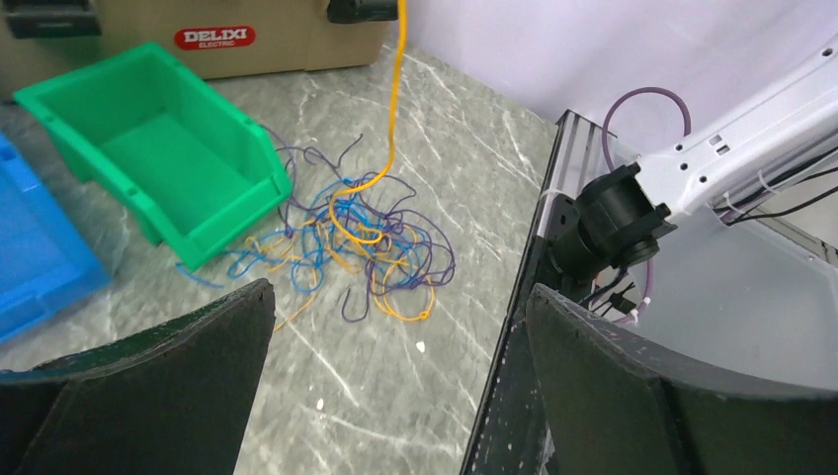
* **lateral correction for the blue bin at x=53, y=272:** left
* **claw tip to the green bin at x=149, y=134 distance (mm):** 403
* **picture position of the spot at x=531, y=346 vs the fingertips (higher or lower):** lower
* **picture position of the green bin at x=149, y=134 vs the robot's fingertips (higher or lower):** higher
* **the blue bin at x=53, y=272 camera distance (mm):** 291
